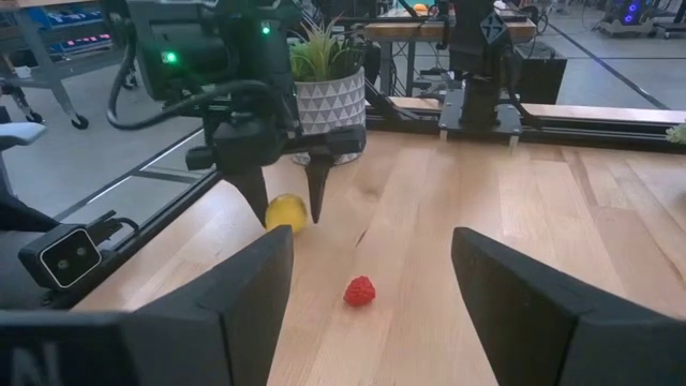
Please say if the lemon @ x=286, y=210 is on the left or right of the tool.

Left, that's it.

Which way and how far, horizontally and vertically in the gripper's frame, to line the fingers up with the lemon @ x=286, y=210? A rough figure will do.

Go 7 cm left and 9 cm down.

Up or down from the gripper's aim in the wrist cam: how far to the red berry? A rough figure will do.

About 13 cm down.

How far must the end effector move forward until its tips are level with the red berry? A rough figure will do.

The red berry: 15 cm.

